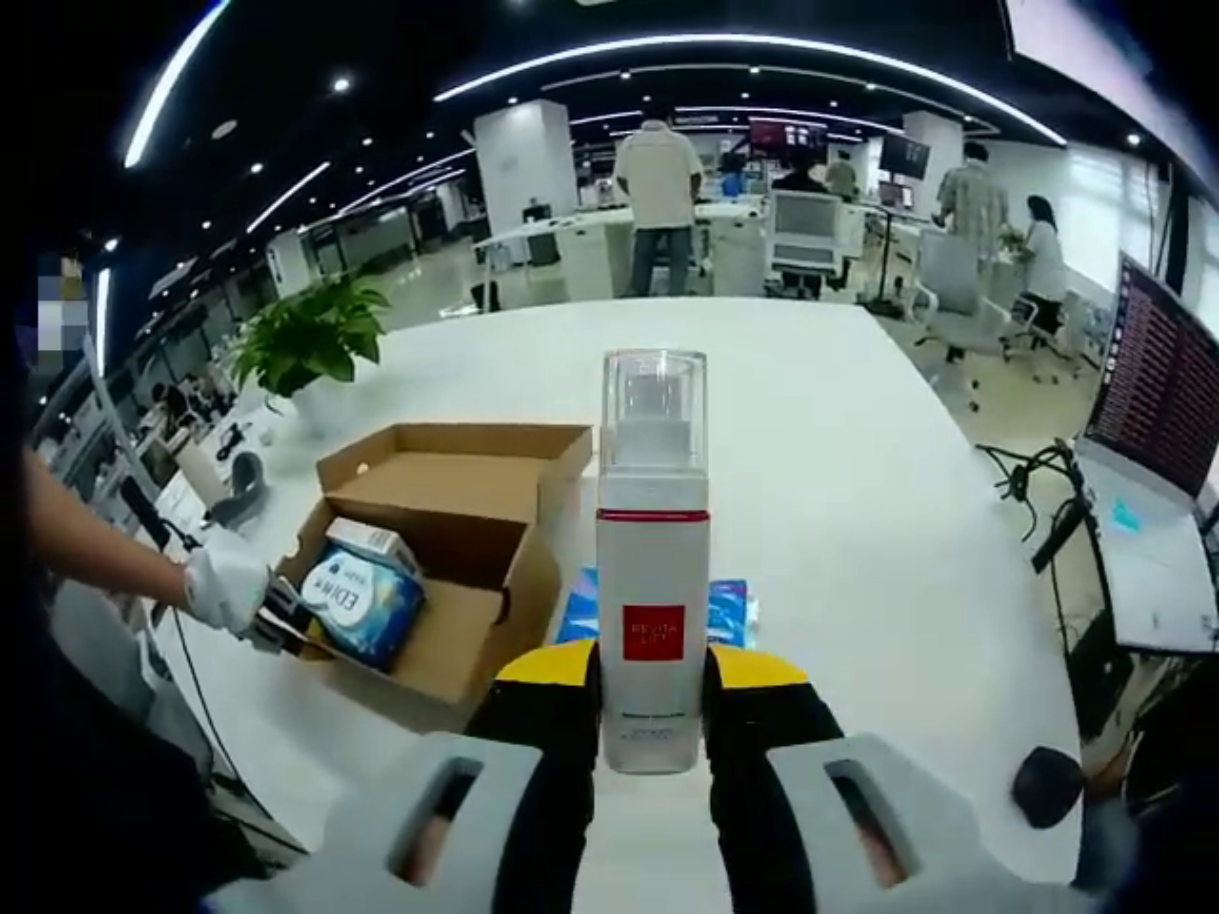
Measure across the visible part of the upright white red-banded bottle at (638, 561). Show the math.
Real size ≈ 2.6 cm
Edges: (597, 561), (709, 561)
Size in the image = 709 − 597 = 112 px
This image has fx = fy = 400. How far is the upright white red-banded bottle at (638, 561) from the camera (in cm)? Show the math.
Distance from the camera = focal length × real size / size in the image = 400 × 2.6 / 112 = 9.3 cm
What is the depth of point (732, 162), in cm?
410.9
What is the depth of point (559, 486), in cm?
34.4
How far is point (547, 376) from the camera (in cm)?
69.0
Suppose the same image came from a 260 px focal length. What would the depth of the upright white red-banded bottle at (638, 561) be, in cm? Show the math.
Distance from the camera = focal length × real size / size in the image = 260 × 2.6 / 112 = 6.0 cm
